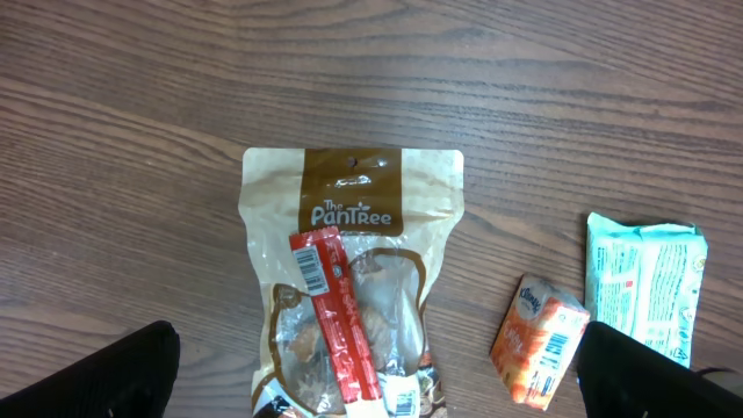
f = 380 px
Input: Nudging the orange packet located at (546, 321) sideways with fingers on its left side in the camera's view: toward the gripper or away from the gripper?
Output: away from the gripper
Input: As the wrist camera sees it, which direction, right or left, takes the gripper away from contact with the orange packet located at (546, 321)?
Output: left
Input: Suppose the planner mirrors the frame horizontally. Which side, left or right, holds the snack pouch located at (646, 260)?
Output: left
